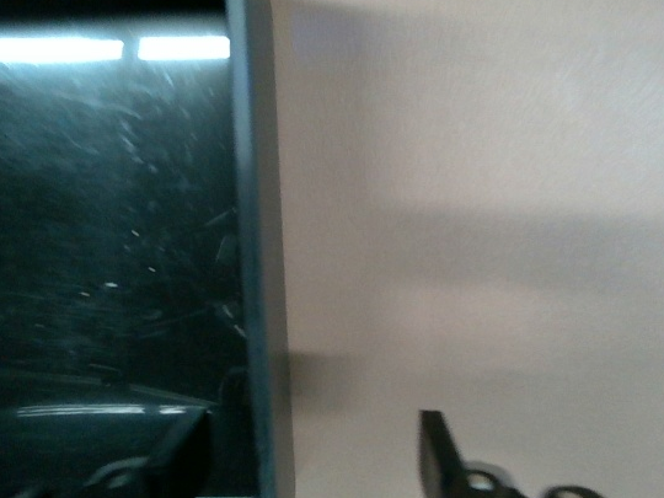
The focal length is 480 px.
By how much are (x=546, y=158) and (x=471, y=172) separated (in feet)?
0.101

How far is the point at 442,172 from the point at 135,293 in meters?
0.133

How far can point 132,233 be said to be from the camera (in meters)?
0.192

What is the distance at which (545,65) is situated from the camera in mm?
180

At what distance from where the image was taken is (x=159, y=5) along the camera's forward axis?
17.3 cm

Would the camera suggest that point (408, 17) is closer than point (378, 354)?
Yes

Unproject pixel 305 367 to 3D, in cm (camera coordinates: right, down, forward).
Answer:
(-1.2, 5.2, 20.9)

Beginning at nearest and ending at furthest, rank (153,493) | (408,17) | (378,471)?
(153,493), (408,17), (378,471)

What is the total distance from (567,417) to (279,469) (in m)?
0.156

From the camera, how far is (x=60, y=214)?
0.190 metres

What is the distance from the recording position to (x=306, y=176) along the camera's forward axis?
0.191 m

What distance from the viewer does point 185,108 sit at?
0.180 meters

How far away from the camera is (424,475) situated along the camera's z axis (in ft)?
0.455

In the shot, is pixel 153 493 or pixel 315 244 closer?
pixel 153 493

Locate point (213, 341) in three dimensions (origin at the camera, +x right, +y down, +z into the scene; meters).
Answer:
(-0.049, 0.039, 0.200)

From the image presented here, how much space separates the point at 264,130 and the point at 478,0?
4.65 inches

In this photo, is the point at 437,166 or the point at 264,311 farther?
the point at 437,166

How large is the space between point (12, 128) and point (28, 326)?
7.9 cm

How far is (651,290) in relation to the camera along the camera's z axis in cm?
19.9

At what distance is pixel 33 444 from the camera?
20.9cm

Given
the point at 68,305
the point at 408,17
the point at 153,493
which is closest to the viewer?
the point at 153,493

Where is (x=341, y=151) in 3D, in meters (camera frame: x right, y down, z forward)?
(0.004, -0.038, 0.189)

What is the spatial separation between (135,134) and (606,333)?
212 millimetres
